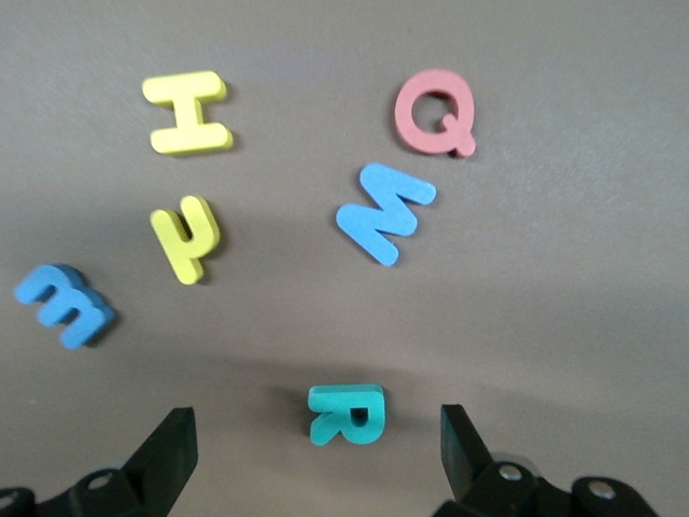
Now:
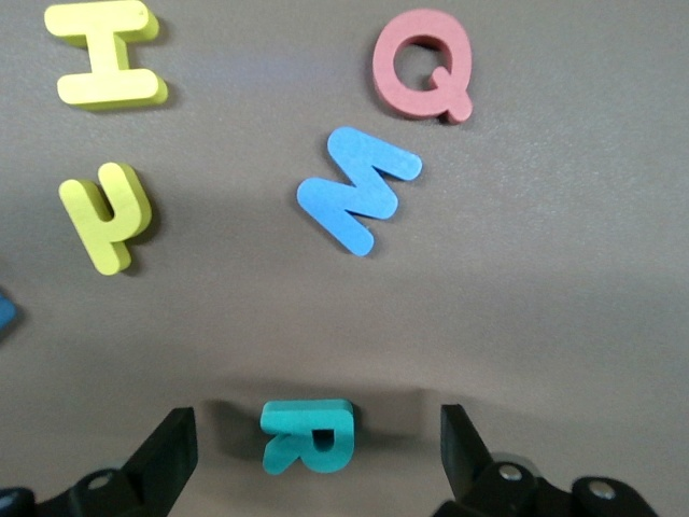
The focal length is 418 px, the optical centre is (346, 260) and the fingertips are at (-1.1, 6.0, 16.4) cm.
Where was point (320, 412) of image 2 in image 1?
[356, 394]
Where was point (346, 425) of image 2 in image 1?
[377, 405]
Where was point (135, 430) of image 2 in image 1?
[205, 410]
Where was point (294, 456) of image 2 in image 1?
[336, 430]
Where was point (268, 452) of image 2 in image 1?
[314, 427]
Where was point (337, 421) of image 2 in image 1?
[370, 402]
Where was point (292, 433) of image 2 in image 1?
[333, 411]
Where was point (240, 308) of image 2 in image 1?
[290, 309]
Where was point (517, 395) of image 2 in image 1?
[522, 380]
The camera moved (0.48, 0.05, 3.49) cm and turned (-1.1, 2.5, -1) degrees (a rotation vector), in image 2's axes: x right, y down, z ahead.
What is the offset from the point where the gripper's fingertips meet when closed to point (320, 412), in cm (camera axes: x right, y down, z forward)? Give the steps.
In image 1: (356, 394)
Lens distortion: small
Corrected for the turn = (356, 394) rotated by (1.1, -2.5, 1) degrees = (335, 385)
Parallax in y = 385 - 412 = -27 px
Pixels from centre = 385 - 260 = 125 px
Depth = (focal length * move down - pixels from centre * move ahead) / parallax = (418 * 0.05 - 125 * 3.49) / (-27) = (20.9 - 436.25) / (-27) = -415.35 / (-27) = 15.4 cm
Right of the camera = (x - centre x) * depth / focal length = (320 - 346) * 15.4 / 418 = -1.0 cm
Down from the camera = (y - centre y) * depth / focal length = (412 - 260) * 15.4 / 418 = 5.6 cm
Offset = (right, down, depth) - fingertips = (-1.0, 5.6, 15.4) - (-1.1, 6.0, 16.4) = (0.1, -0.4, -1.0) cm
Would the fingertips close on that exact spot? yes
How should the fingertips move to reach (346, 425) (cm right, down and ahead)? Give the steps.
In image 1: (377, 405)
Lens distortion: small
Corrected for the turn = (377, 405) rotated by (1.1, -2.5, 1) degrees = (356, 396)
Parallax in y = 396 - 425 = -29 px
Pixels from centre = 396 - 260 = 136 px
Depth = (focal length * move down - pixels from centre * move ahead) / parallax = (418 * 0.05 - 136 * 3.49) / (-29) = (20.9 - 474.64) / (-29) = -453.74 / (-29) = 15.6 cm
Right of the camera = (x - centre x) * depth / focal length = (346 - 346) * 15.6 / 418 = 0.0 cm
Down from the camera = (y - centre y) * depth / focal length = (425 - 260) * 15.6 / 418 = 6.2 cm
Offset = (right, down, depth) - fingertips = (0.0, 6.2, 15.6) - (-1.1, 6.0, 16.4) = (1.1, 0.2, -0.8) cm
Would the fingertips close on that exact spot? yes
